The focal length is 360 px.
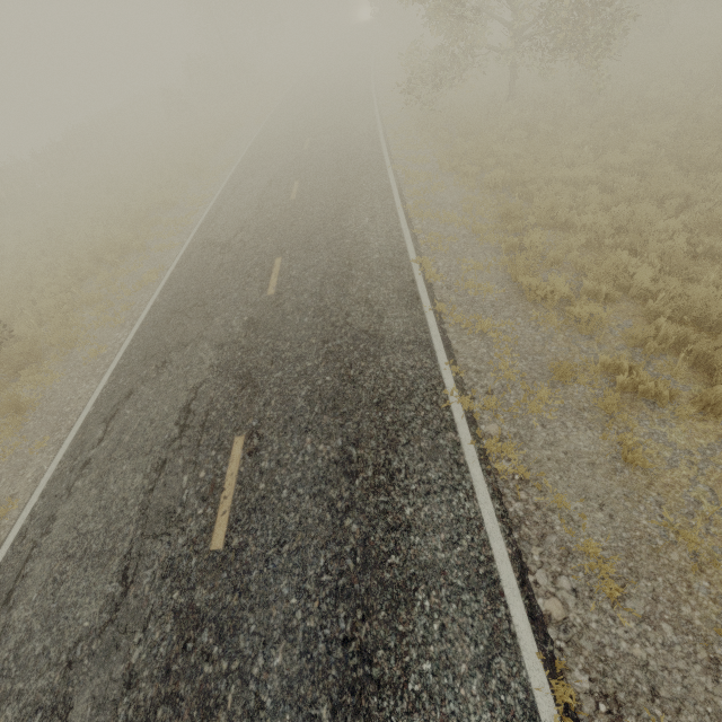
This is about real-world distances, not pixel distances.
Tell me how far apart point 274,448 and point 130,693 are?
3109 mm

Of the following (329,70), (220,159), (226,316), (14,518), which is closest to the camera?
(14,518)

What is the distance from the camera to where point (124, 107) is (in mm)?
33750

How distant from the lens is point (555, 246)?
28.5 feet

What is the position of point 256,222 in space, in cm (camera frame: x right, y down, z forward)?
(-352, -466, 1217)

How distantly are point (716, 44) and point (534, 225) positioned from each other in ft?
60.8

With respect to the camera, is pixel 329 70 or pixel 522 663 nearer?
pixel 522 663

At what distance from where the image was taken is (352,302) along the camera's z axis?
815cm

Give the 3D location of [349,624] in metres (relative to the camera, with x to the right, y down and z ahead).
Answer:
(-0.13, 2.94, 4.04)

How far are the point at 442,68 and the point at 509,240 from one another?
35.9 ft

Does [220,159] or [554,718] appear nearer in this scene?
[554,718]

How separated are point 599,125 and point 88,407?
679 inches

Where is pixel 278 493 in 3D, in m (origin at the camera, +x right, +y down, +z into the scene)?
(-1.20, 1.93, 5.25)

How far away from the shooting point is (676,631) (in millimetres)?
3707

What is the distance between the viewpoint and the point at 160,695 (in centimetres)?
388

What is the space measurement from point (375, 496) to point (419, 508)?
61 centimetres

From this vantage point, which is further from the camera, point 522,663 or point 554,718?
point 522,663

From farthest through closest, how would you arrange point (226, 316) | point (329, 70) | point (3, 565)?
1. point (329, 70)
2. point (226, 316)
3. point (3, 565)

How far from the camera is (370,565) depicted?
14.5ft

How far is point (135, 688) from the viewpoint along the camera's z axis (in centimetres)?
396

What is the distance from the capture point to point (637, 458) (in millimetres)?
4789
